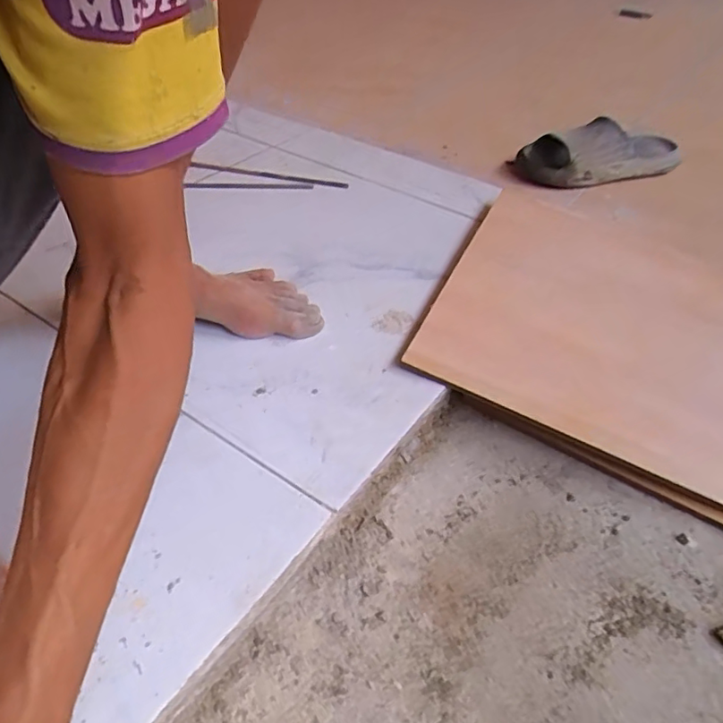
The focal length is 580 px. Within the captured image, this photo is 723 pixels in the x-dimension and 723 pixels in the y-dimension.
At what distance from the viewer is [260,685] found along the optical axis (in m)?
0.407

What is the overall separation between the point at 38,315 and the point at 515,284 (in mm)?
543

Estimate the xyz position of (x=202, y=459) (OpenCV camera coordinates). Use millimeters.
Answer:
(-136, 84, 482)

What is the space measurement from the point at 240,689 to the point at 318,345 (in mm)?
318

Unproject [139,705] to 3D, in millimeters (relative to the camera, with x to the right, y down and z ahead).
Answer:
(-136, 210, 339)

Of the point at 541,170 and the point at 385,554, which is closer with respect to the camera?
the point at 385,554

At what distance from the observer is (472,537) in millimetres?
512

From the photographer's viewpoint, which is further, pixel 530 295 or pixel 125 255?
pixel 530 295

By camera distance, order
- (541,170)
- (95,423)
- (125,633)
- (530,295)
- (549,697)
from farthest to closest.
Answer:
(541,170) → (530,295) → (549,697) → (125,633) → (95,423)

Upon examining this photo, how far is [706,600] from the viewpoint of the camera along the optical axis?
1.557 ft

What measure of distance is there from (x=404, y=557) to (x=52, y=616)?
0.986 ft

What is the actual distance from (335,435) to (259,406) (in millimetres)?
78

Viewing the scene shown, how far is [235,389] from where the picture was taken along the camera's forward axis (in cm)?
54.2

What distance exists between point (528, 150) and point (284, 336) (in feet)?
2.052

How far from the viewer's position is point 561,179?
0.967 meters

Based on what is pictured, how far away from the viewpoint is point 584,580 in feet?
1.590

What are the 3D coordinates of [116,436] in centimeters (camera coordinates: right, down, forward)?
(-12.6, 3.8, 28.8)

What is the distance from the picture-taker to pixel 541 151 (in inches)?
39.50

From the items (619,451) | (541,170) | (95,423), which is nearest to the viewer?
(95,423)

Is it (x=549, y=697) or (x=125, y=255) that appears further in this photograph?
(x=549, y=697)

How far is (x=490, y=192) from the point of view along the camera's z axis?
864 millimetres

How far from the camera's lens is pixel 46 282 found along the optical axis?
0.611 meters

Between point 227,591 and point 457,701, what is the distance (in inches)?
7.16
